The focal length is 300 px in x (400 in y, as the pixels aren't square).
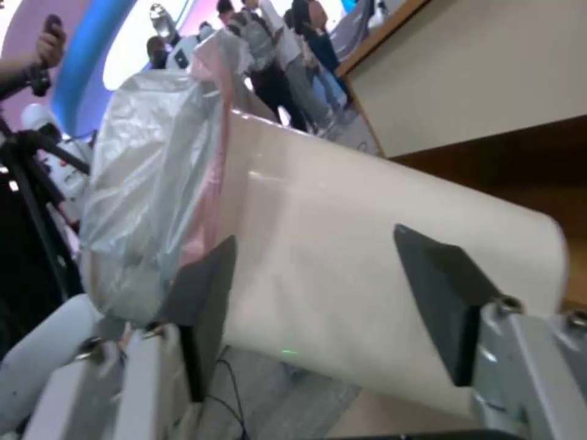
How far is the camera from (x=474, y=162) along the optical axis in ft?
2.208

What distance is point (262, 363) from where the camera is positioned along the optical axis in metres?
0.932
